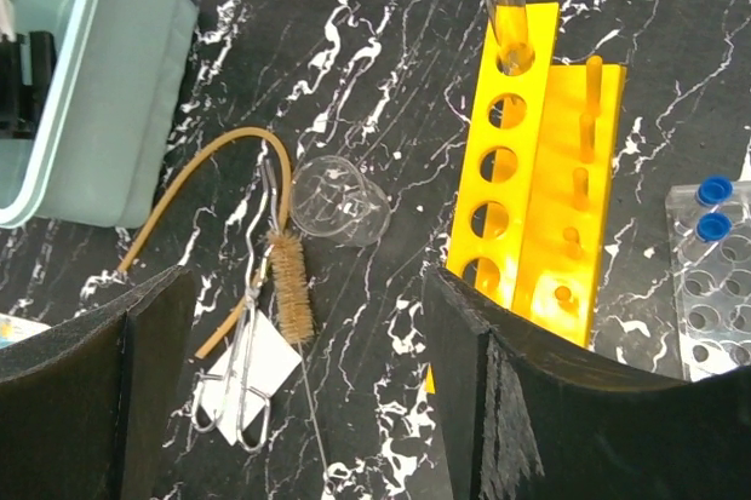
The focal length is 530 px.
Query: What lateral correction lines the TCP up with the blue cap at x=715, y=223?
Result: 7.6 in right
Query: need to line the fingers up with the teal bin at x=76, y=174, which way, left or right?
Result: left
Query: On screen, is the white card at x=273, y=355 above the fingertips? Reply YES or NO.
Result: NO
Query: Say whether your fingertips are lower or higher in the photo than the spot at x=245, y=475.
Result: higher
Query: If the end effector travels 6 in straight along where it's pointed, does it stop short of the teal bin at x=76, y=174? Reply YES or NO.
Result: YES
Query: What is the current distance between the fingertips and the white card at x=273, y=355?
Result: 11.8 in
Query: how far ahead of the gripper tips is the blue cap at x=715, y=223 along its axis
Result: 2.9 in
